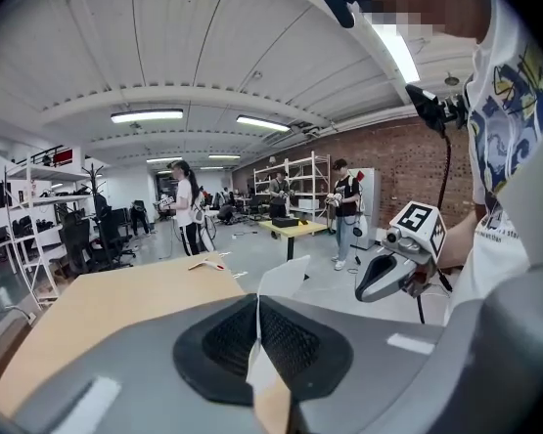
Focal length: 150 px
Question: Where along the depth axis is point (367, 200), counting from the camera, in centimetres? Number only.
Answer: 245.6

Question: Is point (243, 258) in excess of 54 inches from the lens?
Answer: Yes.

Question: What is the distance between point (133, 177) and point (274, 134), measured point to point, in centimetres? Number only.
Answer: 545.2

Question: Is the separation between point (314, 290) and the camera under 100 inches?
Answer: Yes.

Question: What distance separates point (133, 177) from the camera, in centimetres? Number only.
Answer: 418.9

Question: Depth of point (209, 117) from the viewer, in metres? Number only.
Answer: 2.819

